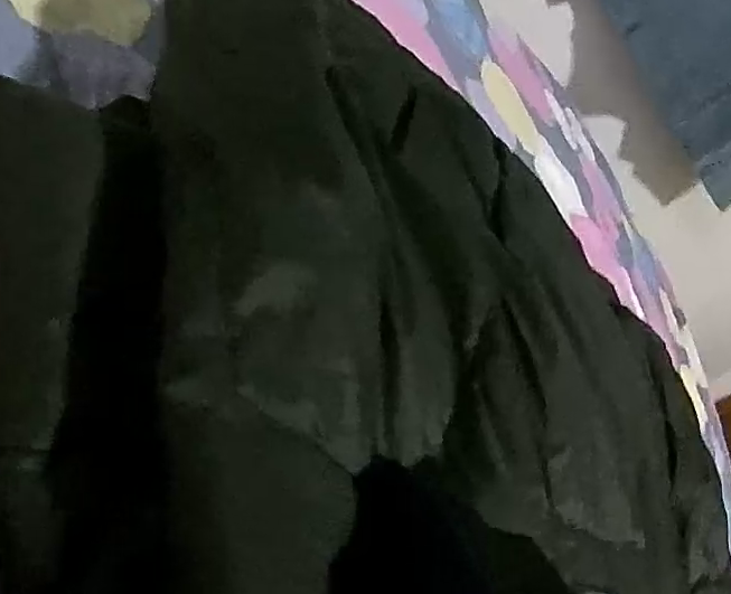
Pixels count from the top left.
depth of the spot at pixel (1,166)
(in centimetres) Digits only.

10.5

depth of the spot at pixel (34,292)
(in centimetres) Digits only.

9.7

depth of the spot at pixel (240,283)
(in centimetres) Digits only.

10.3

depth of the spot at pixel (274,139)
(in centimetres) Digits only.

12.3

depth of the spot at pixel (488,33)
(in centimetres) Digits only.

71.2

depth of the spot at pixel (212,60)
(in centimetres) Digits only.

13.0

